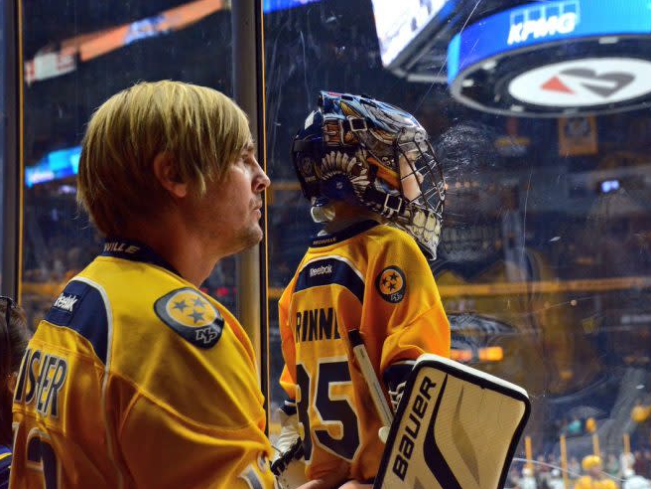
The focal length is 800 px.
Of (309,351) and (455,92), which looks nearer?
(309,351)

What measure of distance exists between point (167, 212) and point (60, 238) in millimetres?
2701

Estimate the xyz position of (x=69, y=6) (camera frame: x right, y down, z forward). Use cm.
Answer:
(-111, -103, 348)

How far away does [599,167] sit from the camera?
1.74m

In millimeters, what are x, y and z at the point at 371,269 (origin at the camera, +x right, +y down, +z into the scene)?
(85, 47, 1467)

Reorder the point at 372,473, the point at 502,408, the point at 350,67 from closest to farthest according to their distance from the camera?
the point at 502,408 < the point at 372,473 < the point at 350,67

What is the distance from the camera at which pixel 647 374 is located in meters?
1.69

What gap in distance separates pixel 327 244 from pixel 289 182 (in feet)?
2.54

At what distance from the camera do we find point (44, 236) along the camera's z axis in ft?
11.8

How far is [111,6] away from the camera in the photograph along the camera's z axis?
3.19 metres

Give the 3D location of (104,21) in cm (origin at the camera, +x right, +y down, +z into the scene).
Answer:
(-89, -89, 322)

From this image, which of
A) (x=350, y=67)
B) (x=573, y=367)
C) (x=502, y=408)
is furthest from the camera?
(x=350, y=67)

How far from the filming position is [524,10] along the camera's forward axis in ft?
5.87

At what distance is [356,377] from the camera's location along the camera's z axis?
4.83 ft

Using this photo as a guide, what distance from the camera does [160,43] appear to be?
2891 mm

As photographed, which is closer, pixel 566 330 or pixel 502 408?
pixel 502 408

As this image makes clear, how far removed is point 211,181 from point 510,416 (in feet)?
1.45

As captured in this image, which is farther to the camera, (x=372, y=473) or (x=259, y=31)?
(x=259, y=31)

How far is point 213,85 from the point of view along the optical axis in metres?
2.61

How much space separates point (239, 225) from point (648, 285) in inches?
41.7

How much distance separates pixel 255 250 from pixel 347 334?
965mm

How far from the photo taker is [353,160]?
1543 mm

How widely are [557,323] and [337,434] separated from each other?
0.62 metres
